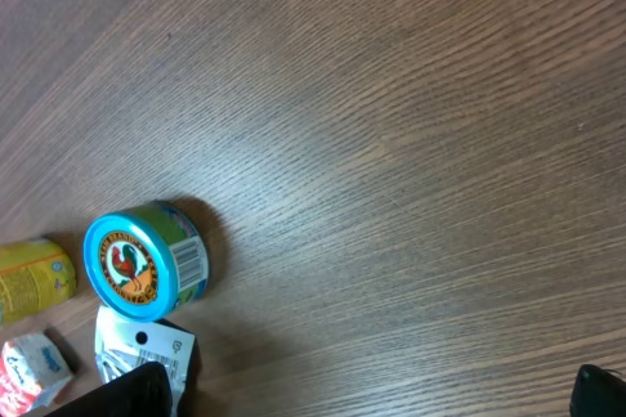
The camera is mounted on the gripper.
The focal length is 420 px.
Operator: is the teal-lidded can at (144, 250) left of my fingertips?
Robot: Yes.
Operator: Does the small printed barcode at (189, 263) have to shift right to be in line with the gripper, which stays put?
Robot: Yes.
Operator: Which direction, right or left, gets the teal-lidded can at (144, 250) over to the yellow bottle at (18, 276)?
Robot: Left.
